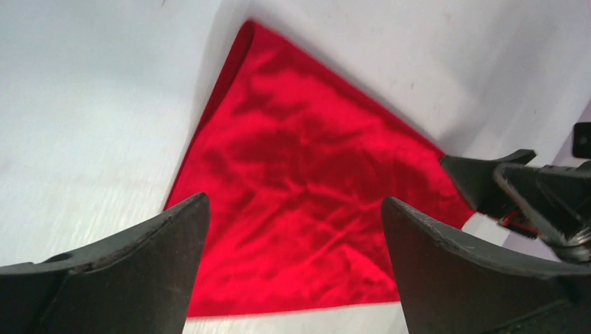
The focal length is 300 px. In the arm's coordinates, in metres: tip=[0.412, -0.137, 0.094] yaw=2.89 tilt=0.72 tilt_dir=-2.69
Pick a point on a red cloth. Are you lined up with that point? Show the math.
Red cloth: at (302, 153)
Going straight down, the gripper lands at: (230, 152)
Offset right in the picture ≈ 0.062 m
Offset up in the picture ≈ -0.015 m
Picture right, in the arm's axes = (cos(yaw), sin(yaw)) = (cos(2.89), sin(2.89)) = (-0.969, 0.249)
Picture up, in the arm's axes = (-sin(yaw), cos(yaw)) = (-0.249, -0.969)
Move = offset right · picture right + offset up · picture up = 0.062 · (-0.969, 0.249) + (-0.015) · (-0.249, -0.969) = (-0.056, 0.030) m
Goal = tip + move = (0.412, -0.137) + (-0.056, 0.030) = (0.356, -0.107) m
Length of the move = √((-0.056)² + 0.030²) = 0.064 m
Lined up (within 0.02 m)? 0.064 ≥ 0.02, so no
